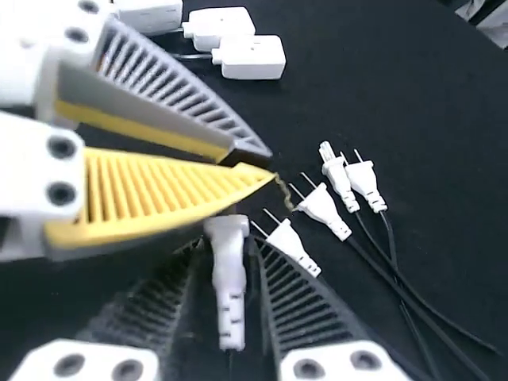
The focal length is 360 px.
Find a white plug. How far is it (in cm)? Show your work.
Pixel: (228, 278)
Edges: (226, 216), (226, 349)
Apparent size = 349 - 216 = 133 px
Real size ≈ 4.4 cm
Distance from the camera = focal length × real size / apparent size = 360 × 4.4 / 133 = 11.9 cm
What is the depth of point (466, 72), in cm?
32.8
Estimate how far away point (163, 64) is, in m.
0.11
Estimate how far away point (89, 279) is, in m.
0.20
